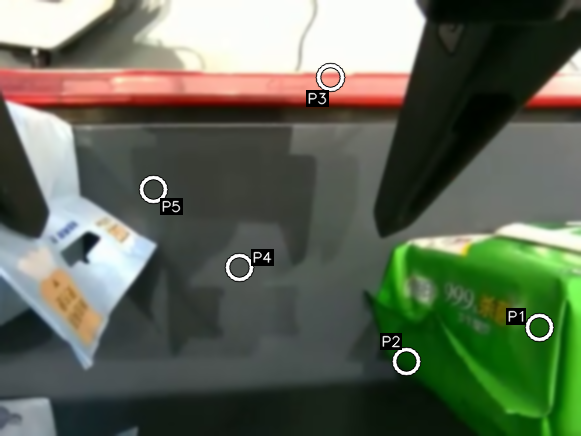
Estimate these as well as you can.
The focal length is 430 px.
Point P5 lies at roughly 19.1 centimeters from the camera.
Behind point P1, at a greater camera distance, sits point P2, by 7.8 centimeters.
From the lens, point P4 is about 20.6 centimeters away.
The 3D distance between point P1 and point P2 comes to 8.7 centimeters.
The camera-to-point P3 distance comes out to 21.0 centimeters.
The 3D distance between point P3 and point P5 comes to 10.1 centimeters.
